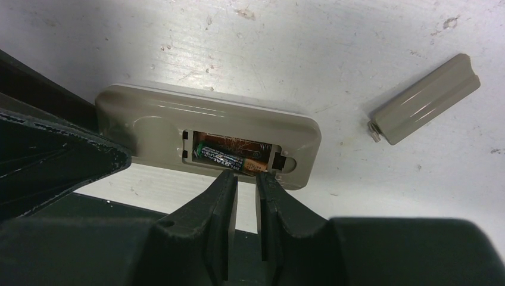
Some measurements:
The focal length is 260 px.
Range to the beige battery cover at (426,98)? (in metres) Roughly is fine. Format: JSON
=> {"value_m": 0.14}
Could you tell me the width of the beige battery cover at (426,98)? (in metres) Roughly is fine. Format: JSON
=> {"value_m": 0.02}
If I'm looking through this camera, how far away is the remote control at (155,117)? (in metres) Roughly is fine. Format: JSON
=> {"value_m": 0.14}
